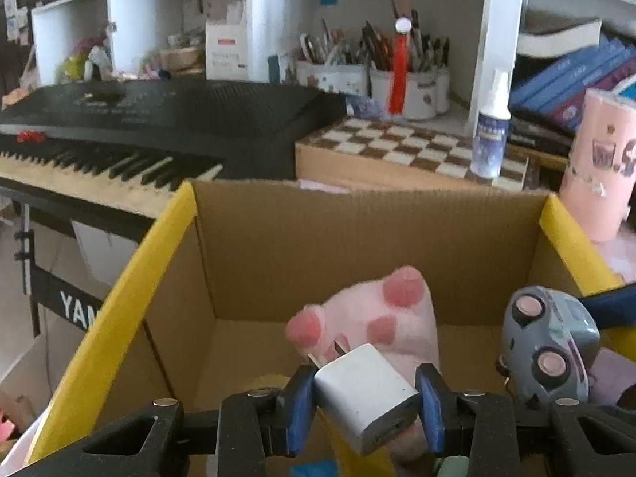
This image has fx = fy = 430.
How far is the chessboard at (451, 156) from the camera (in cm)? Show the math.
True size ~ 28.7 cm
Opposite edges: (303, 139), (536, 166)
Size in the image = sqrt((536 - 303)**2 + (166 - 139)**2) = 235 px
Depth = focal length * true size / size in the image = 430 * 28.7 / 235 = 52.5 cm
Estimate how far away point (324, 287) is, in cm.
29.3
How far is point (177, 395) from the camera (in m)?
0.224
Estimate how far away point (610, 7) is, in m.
0.533
